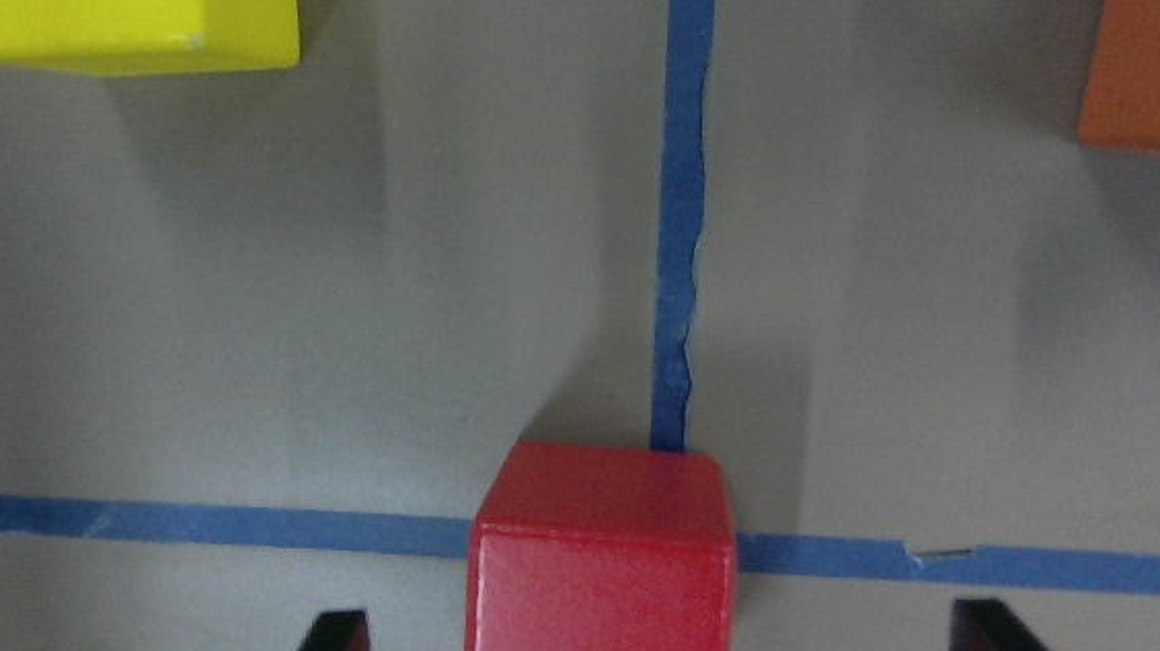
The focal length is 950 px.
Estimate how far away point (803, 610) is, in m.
0.224
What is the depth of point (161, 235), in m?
0.223
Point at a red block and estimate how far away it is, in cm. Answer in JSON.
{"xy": [604, 559], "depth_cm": 17.6}
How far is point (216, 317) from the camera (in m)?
0.225
